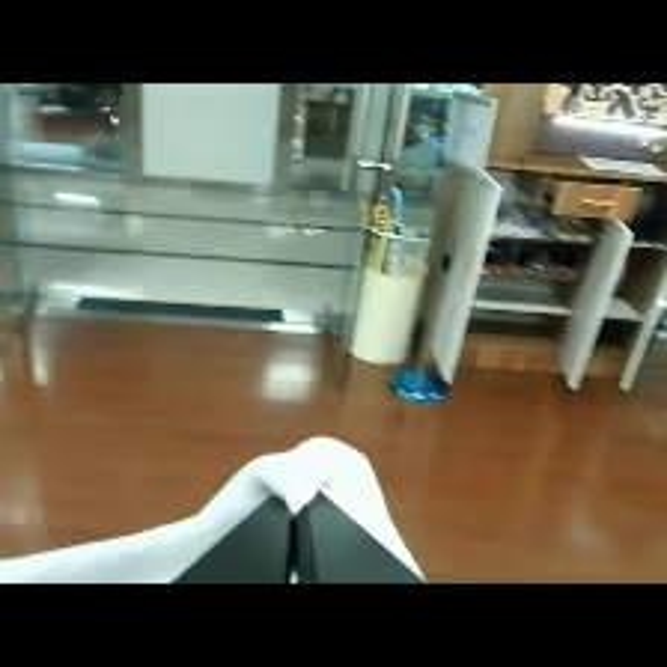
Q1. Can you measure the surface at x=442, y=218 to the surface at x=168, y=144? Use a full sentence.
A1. As the crow flies, the surface at x=442, y=218 to the surface at x=168, y=144 is 3.4 feet.

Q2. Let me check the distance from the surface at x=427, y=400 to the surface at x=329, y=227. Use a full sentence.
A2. The straight-line distance between the surface at x=427, y=400 and the surface at x=329, y=227 is 2.5 feet.

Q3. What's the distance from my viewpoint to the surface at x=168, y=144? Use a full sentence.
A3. The estimated depth of the surface at x=168, y=144 from the camera is 8.1 feet.

